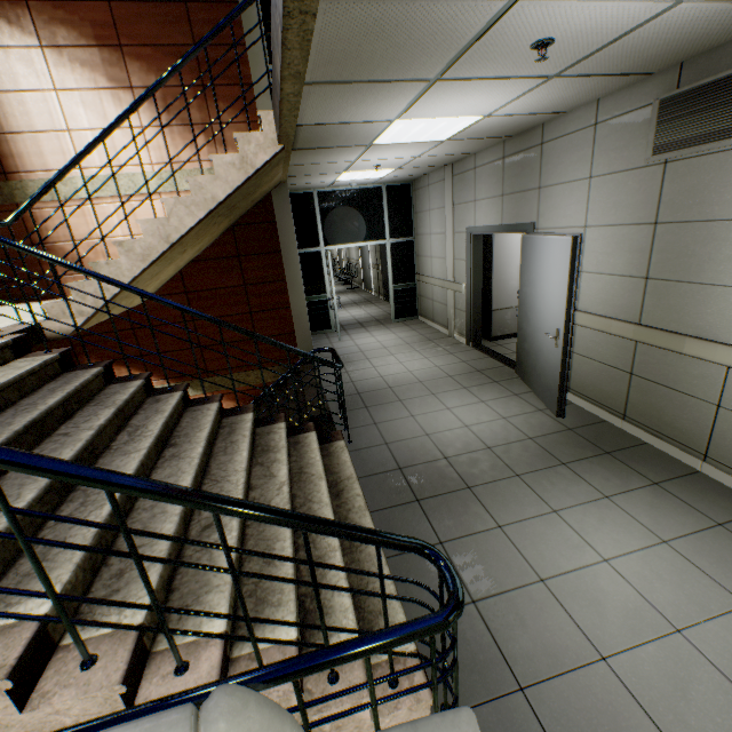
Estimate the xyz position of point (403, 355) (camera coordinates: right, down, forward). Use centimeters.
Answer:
(72, -21, 705)

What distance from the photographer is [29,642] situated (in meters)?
1.30

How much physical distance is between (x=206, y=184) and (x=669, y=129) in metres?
4.18

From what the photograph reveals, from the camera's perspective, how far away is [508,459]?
3707mm

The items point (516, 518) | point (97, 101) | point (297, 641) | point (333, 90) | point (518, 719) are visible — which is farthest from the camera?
point (97, 101)

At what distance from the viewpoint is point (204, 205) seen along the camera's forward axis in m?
3.74

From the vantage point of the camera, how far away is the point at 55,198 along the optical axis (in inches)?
219

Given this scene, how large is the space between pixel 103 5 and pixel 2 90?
1.84m

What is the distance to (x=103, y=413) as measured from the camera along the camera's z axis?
2709 millimetres

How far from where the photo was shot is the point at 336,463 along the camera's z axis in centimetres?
362

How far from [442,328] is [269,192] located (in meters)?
4.47

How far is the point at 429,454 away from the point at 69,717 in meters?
3.15

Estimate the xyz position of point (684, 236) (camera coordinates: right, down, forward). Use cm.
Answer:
(269, -110, 309)

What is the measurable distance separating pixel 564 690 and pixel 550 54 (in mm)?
3819

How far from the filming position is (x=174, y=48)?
5363mm

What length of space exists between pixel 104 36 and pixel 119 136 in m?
1.24

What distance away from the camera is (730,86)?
2.61 m

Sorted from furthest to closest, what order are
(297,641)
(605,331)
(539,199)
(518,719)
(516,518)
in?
(539,199) > (605,331) > (516,518) > (518,719) > (297,641)

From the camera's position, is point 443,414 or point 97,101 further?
point 97,101

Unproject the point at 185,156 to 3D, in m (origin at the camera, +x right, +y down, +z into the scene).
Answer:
(-2.86, -3.33, 5.80)

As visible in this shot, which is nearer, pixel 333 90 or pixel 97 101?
pixel 333 90

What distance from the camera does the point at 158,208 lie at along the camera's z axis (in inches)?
234

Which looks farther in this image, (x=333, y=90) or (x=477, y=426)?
(x=477, y=426)
